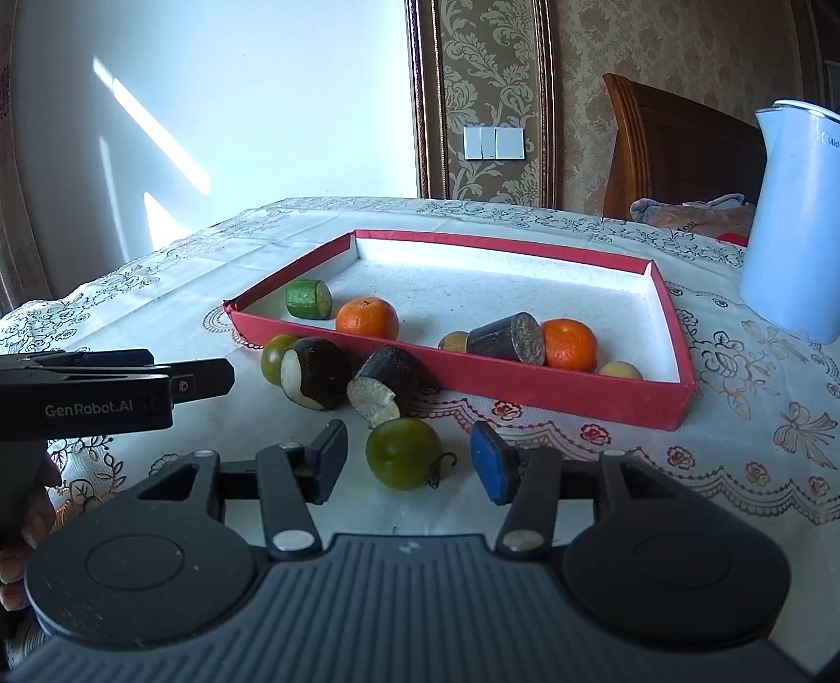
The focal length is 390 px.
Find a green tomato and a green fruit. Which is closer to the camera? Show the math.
Green tomato: pixel (403, 446), depth ≈ 16.6 cm
Green fruit: pixel (272, 352), depth ≈ 23.6 cm
Depths: 16.6 < 23.6
Closer to the camera: green tomato
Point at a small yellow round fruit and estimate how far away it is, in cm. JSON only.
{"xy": [617, 368], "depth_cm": 19.8}
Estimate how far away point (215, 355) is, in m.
0.28
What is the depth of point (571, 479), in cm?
8.1
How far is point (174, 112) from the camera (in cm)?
78.8
